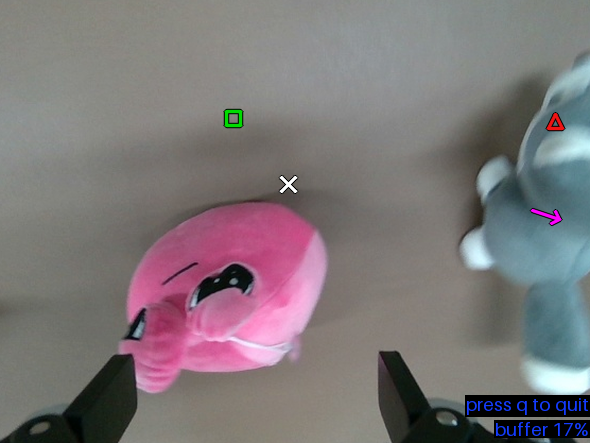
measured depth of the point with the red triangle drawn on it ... 28 centimeters
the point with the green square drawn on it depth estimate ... 40 centimeters
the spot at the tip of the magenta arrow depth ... 31 centimeters
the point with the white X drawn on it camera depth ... 42 centimeters
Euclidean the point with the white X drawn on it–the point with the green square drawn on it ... 8 centimeters
